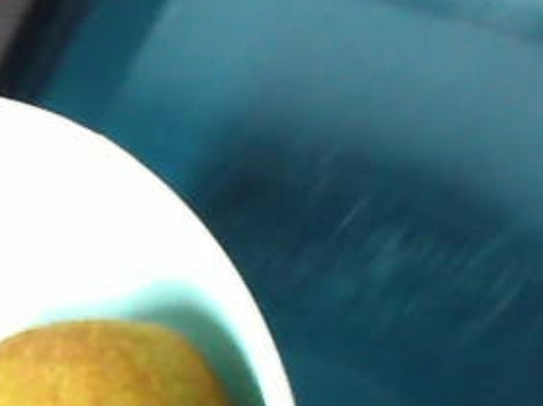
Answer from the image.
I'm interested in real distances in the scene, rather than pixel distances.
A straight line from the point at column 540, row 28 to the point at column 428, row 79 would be 3.2 cm long.
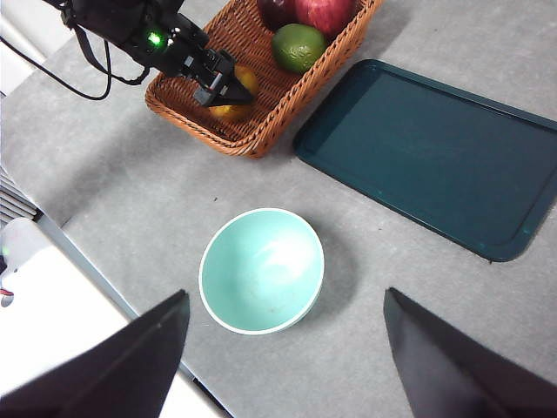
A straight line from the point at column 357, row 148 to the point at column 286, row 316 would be 20.5 cm long.
